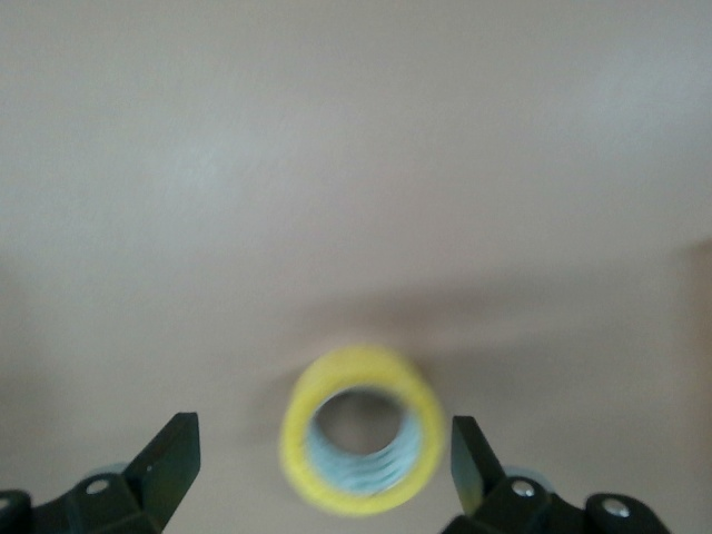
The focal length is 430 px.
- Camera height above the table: 13.1 inches.
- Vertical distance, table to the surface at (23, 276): 0.0 inches.
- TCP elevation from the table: 6.8 inches.
